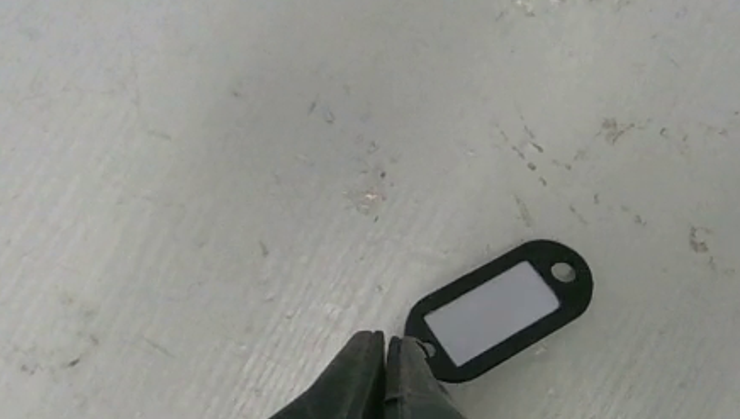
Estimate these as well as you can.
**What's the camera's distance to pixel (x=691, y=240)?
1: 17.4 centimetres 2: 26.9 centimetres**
1

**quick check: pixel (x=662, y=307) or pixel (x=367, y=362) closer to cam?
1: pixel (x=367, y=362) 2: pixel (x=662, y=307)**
1

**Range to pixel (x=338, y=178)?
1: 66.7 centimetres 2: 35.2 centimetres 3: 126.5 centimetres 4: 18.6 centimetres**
4

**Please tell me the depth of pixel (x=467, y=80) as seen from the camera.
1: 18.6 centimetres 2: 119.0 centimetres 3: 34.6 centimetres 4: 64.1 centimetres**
1

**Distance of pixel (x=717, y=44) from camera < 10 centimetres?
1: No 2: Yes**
1

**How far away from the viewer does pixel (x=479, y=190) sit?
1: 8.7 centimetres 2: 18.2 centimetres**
2

